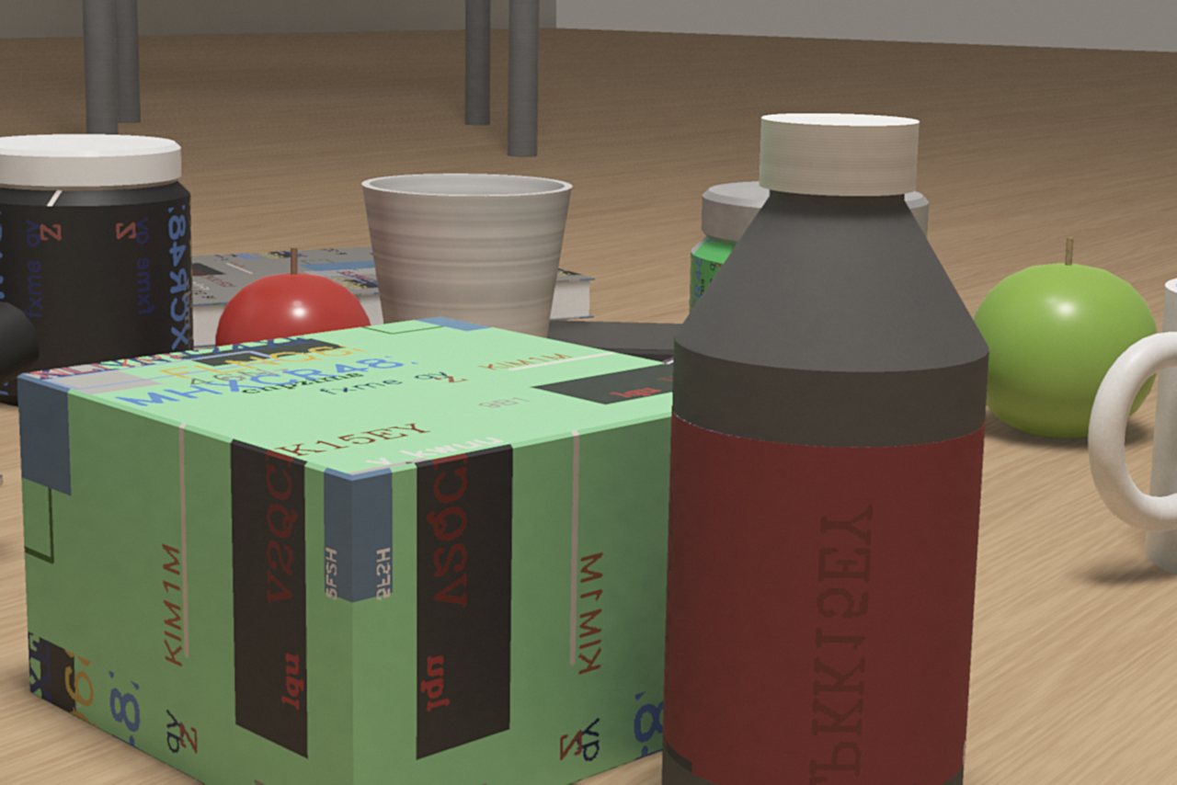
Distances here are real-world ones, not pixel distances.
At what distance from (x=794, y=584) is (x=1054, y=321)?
1.237 feet

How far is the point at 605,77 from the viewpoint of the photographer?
3.275 metres

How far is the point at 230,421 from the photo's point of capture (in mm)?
411

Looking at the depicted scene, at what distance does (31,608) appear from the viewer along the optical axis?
464mm

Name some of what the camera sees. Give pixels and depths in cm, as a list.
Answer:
- cup [467,247]: 77.1 cm
- bottle [825,483]: 36.7 cm

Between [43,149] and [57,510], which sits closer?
[57,510]

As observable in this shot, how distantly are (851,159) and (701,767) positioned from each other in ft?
0.396

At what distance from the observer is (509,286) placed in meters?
0.782

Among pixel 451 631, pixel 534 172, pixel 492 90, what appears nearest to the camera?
pixel 451 631

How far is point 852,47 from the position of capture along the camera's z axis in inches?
193.21

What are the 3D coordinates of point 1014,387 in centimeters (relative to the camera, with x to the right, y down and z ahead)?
(15.5, -0.2, 73.0)

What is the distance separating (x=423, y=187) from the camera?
0.838m

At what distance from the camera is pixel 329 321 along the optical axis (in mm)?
735

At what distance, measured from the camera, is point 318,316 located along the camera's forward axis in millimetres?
733

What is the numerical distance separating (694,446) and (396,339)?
0.143 meters

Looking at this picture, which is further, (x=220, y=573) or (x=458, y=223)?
(x=458, y=223)

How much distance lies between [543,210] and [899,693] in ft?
1.408

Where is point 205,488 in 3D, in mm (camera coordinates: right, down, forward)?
(-77, 19, 404)
